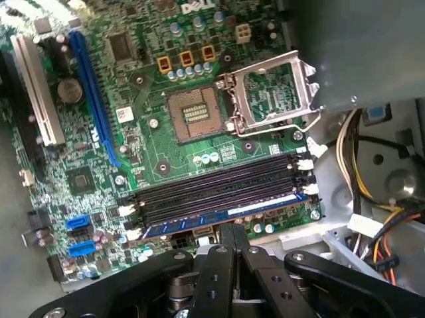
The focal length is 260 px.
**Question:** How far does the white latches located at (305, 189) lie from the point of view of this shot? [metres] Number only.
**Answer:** 0.215

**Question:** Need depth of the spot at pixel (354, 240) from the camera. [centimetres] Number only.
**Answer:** 22.9

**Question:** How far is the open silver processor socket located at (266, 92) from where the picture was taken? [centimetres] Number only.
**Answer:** 22.0

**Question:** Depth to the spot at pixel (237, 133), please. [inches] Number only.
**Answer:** 8.6

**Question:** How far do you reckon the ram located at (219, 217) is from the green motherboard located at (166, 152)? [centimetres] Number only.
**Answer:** 7.2

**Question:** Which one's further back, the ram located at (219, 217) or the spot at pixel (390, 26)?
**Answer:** ram located at (219, 217)

